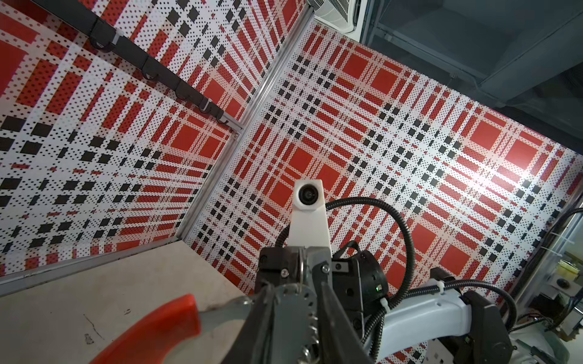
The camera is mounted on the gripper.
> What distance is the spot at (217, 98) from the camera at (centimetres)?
61.3 cm
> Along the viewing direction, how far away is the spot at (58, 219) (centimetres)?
43.3 cm
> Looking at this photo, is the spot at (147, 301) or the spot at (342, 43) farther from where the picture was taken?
the spot at (342, 43)
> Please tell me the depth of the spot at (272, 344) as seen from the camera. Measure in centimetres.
8.9 cm
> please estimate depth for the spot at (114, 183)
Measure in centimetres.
49.1 cm
